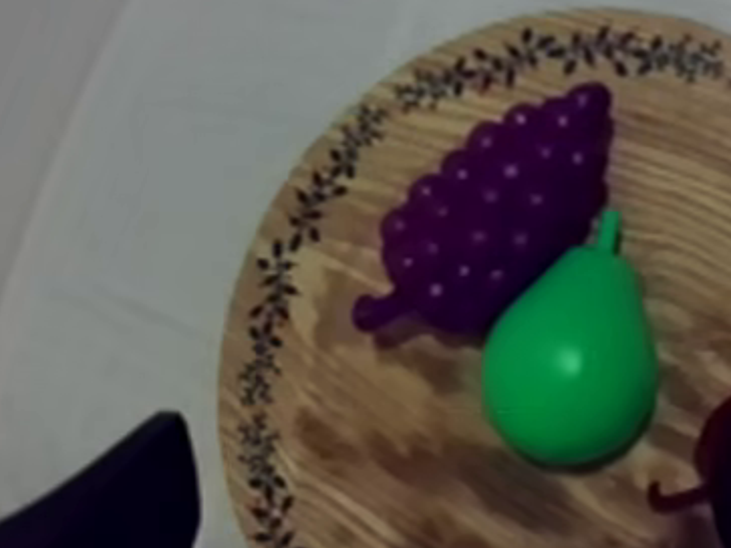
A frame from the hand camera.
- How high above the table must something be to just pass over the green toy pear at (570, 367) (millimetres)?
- 60mm
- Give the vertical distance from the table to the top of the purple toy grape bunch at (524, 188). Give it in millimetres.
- 54mm
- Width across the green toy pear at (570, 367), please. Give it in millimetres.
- 62mm
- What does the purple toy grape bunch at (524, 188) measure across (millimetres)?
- 59mm
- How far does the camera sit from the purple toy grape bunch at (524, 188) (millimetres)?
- 303mm
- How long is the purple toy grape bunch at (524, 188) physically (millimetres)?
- 137mm
